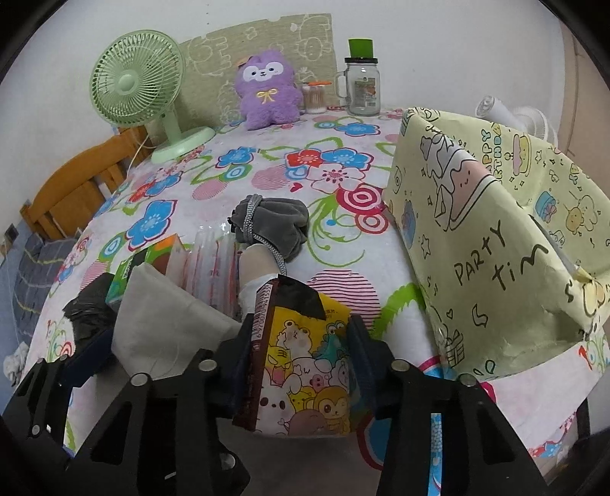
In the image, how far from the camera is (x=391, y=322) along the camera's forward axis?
135 mm

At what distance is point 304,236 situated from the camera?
184 millimetres

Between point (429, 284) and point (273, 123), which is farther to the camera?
point (273, 123)

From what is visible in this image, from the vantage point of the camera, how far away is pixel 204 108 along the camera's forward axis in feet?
1.617

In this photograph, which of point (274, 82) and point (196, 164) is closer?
point (196, 164)

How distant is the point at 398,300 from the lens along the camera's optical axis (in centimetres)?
14.4

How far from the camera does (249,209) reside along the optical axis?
16.3cm

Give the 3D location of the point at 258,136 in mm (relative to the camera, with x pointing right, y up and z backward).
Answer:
(-86, 243, -403)

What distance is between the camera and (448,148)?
81 mm

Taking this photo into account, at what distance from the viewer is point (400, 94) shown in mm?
493

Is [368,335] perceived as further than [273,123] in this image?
No

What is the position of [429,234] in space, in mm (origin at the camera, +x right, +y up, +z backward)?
(68, 15, -114)

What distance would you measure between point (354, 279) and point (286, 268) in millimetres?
50

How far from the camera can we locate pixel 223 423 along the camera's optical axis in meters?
0.104

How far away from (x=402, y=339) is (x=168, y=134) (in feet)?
1.931

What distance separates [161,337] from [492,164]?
0.271 m

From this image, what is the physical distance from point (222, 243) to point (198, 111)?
21.62 inches

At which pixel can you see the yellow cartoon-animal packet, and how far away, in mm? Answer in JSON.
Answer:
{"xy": [305, 366], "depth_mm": 91}
